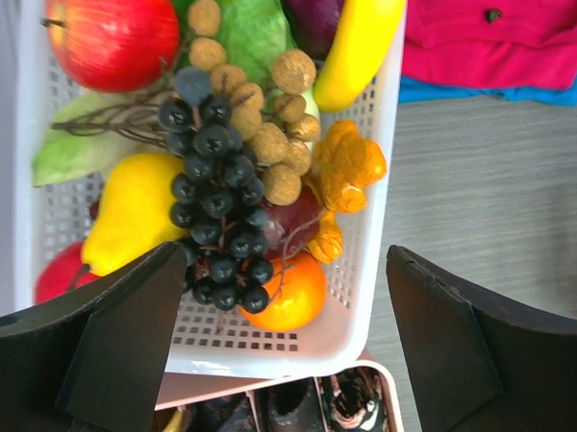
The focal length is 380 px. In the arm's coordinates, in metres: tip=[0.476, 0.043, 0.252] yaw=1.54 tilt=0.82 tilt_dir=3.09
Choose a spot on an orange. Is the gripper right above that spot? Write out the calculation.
Orange: at (297, 304)
Spot straight below the gripper: (282, 221)
Offset right in the image ≈ 0.013 m
Offset up in the image ≈ -0.071 m
Image right, in the arm's axes = (cos(yaw), sin(yaw)) = (cos(1.54), sin(1.54)) = (0.031, 1.000)
Image up, in the arm's axes = (-sin(yaw), cos(yaw)) = (-1.000, 0.031)
Move = offset right × image right + offset up × image up = 0.013 × (0.031, 1.000) + (-0.071) × (-1.000, 0.031) = (0.071, 0.011) m
Target = tip + move = (0.476, 0.043) + (0.071, 0.011) = (0.547, 0.054) m
Distance to move = √(0.071² + 0.011²) = 0.072 m
Lined up (within 0.02 m)? 0.072 ≥ 0.02, so no
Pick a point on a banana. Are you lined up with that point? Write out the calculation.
Banana: at (372, 12)
Spot straight below the gripper: (282, 221)
Offset right in the image ≈ 0.055 m
Offset up in the image ≈ 0.130 m
Image right, in the arm's axes = (cos(yaw), sin(yaw)) = (cos(1.54), sin(1.54)) = (0.031, 1.000)
Image up, in the arm's axes = (-sin(yaw), cos(yaw)) = (-1.000, 0.031)
Move = offset right × image right + offset up × image up = 0.055 × (0.031, 1.000) + 0.130 × (-1.000, 0.031) = (-0.128, 0.059) m
Target = tip + move = (0.476, 0.043) + (-0.128, 0.059) = (0.348, 0.102) m
Distance to move = √((-0.128)² + 0.059²) = 0.141 m
Lined up (within 0.02 m)? 0.141 ≥ 0.02, so no
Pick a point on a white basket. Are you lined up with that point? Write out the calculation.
White basket: at (52, 218)
Spot straight below the gripper: (282, 221)
Offset right in the image ≈ -0.175 m
Offset up in the image ≈ 0.000 m
Image right, in the arm's axes = (cos(yaw), sin(yaw)) = (cos(1.54), sin(1.54)) = (0.031, 1.000)
Image up, in the arm's axes = (-sin(yaw), cos(yaw)) = (-1.000, 0.031)
Move = offset right × image right + offset up × image up = -0.175 × (0.031, 1.000) + 0.000 × (-1.000, 0.031) = (-0.005, -0.175) m
Target = tip + move = (0.476, 0.043) + (-0.005, -0.175) = (0.471, -0.132) m
Distance to move = √((-0.005)² + (-0.175)²) = 0.175 m
Lined up (within 0.02 m)? 0.175 ≥ 0.02, so no
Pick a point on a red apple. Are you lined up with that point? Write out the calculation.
Red apple: at (112, 23)
Spot straight below the gripper: (282, 221)
Offset right in the image ≈ -0.098 m
Offset up in the image ≈ 0.118 m
Image right, in the arm's axes = (cos(yaw), sin(yaw)) = (cos(1.54), sin(1.54)) = (0.031, 1.000)
Image up, in the arm's axes = (-sin(yaw), cos(yaw)) = (-1.000, 0.031)
Move = offset right × image right + offset up × image up = -0.098 × (0.031, 1.000) + 0.118 × (-1.000, 0.031) = (-0.121, -0.094) m
Target = tip + move = (0.476, 0.043) + (-0.121, -0.094) = (0.355, -0.051) m
Distance to move = √((-0.121)² + (-0.094)²) = 0.153 m
Lined up (within 0.02 m)? 0.153 ≥ 0.02, so no
